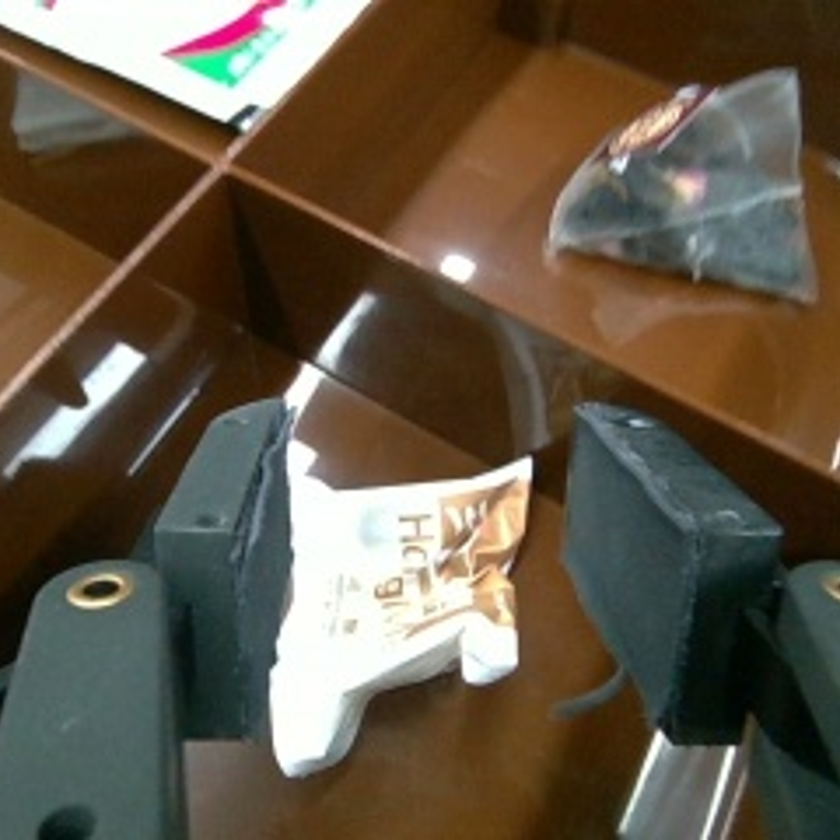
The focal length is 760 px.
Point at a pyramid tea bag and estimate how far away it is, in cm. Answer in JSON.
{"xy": [680, 201], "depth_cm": 16.3}
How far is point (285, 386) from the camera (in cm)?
15.9
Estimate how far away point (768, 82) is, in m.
0.14
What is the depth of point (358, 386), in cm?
15.7
